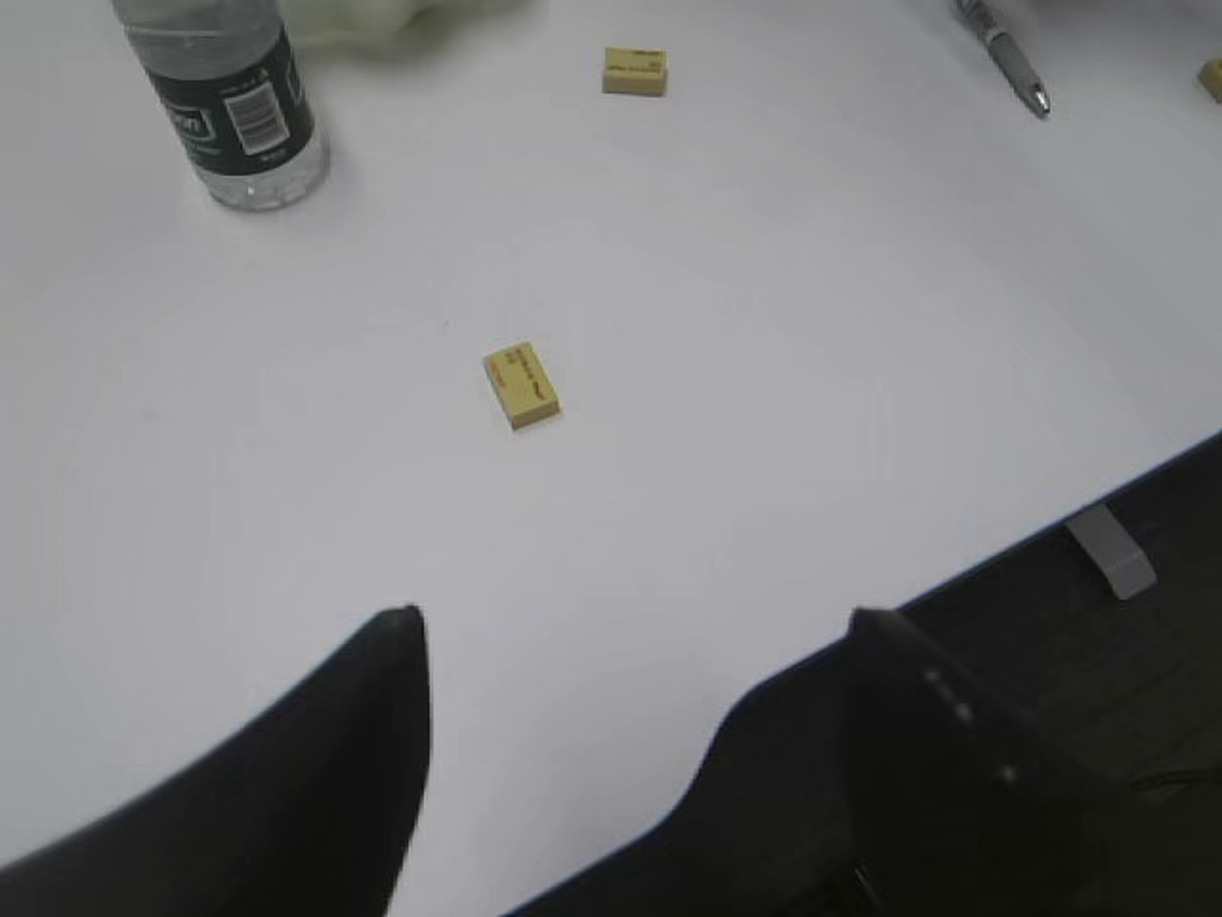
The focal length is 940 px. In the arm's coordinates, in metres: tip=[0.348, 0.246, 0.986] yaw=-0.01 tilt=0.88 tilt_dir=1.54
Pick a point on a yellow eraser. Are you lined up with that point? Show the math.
Yellow eraser: at (516, 371)
Where the gripper would land if lowered straight down: (599, 846)
Error right in the picture ≈ -0.037 m
Error up in the picture ≈ 0.177 m
Picture right, in the arm's axes = (cos(yaw), sin(yaw)) = (cos(-0.01), sin(-0.01)) = (1.000, -0.010)
Picture up, in the arm's axes = (-sin(yaw), cos(yaw)) = (0.010, 1.000)
Move = error right · picture right + error up · picture up = -0.037 · (1.000, -0.010) + 0.177 · (0.010, 1.000) = (-0.035, 0.177) m
Target = tip + move = (0.348, 0.246) + (-0.035, 0.177) = (0.313, 0.423) m
Length of the move = √((-0.035)² + 0.177²) = 0.180 m
Lined up (within 0.02 m)? 0.180 ≥ 0.02, so no
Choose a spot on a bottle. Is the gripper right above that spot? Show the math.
Bottle: at (214, 56)
Where the gripper would land if lowered straight down: (599, 846)
Error right in the picture ≈ -0.156 m
Error up in the picture ≈ 0.274 m
Picture right, in the arm's axes = (cos(yaw), sin(yaw)) = (cos(-0.01), sin(-0.01)) = (1.000, -0.010)
Picture up, in the arm's axes = (-sin(yaw), cos(yaw)) = (0.010, 1.000)
Move = error right · picture right + error up · picture up = -0.156 · (1.000, -0.010) + 0.274 · (0.010, 1.000) = (-0.153, 0.276) m
Target = tip + move = (0.348, 0.246) + (-0.153, 0.276) = (0.195, 0.522) m
Length of the move = √((-0.153)² + 0.276²) = 0.316 m
Lined up (within 0.02 m)? 0.316 ≥ 0.02, so no
